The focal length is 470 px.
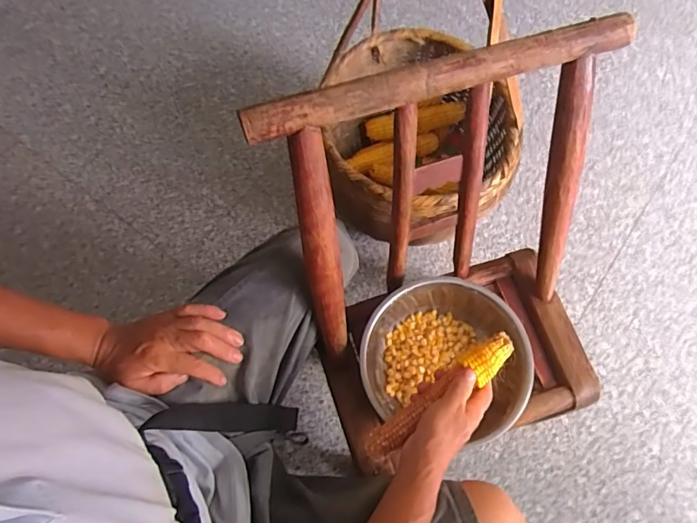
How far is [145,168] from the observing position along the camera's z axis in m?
1.134

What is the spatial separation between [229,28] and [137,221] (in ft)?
1.968

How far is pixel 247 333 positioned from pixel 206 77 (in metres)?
0.908

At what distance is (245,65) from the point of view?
1247 mm

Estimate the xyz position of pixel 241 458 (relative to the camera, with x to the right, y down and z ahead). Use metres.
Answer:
(-0.118, 0.219, 0.517)

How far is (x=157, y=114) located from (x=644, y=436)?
51.94 inches

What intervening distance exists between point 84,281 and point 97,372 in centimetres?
59.7

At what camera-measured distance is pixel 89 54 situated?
49.41 inches

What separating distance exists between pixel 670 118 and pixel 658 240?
0.362 metres

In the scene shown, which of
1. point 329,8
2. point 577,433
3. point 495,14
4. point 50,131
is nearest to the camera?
point 495,14

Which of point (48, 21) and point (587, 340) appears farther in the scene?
point (48, 21)

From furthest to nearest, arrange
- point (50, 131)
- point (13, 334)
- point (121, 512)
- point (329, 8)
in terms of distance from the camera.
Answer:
point (329, 8)
point (50, 131)
point (13, 334)
point (121, 512)

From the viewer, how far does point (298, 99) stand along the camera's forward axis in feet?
1.399

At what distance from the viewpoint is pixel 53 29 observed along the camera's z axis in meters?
1.269

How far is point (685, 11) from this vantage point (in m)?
1.323

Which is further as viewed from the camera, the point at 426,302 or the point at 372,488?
the point at 426,302

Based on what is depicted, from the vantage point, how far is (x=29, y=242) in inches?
41.81

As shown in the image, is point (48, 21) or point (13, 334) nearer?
point (13, 334)

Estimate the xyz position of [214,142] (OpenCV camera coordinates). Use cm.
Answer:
(-32.5, -29.0, 117.1)

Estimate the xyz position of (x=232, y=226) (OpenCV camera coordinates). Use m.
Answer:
(-0.263, -0.079, 1.085)

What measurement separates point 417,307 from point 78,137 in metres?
0.948

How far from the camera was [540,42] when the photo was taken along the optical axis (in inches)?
17.79

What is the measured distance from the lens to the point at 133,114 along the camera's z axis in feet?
3.918
